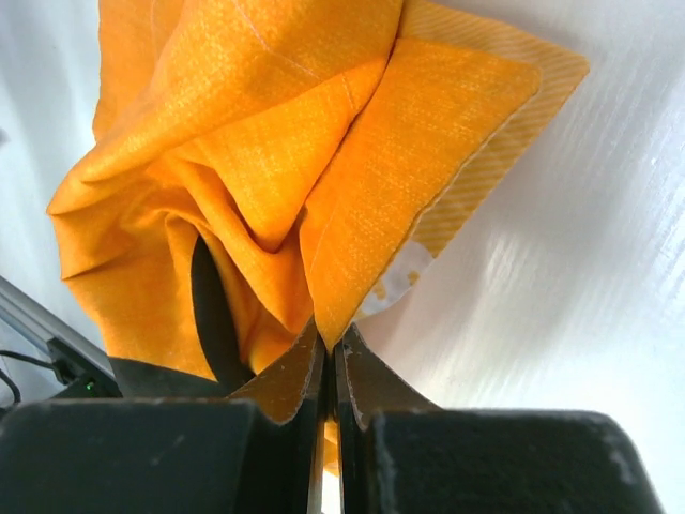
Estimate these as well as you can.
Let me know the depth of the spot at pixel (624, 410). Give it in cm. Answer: 17
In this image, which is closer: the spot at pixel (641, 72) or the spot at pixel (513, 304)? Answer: spot at pixel (641, 72)
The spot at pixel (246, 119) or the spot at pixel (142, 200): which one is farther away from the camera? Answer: spot at pixel (142, 200)
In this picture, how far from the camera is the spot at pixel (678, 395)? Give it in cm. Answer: 16
